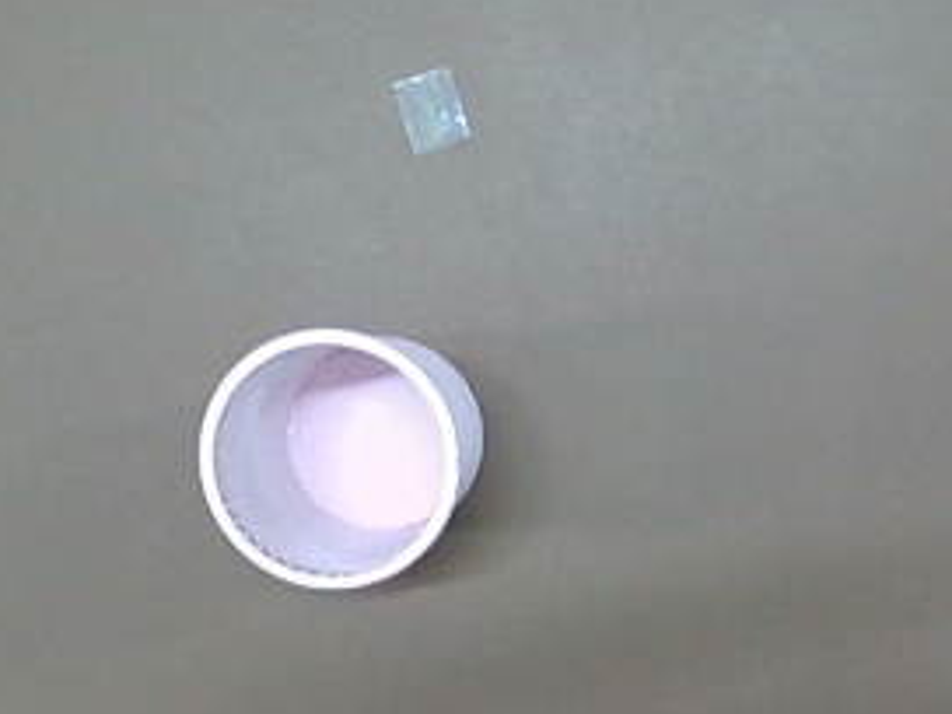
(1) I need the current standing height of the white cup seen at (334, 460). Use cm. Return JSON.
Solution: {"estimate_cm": 10}
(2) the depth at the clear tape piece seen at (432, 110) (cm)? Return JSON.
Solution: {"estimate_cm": 54}
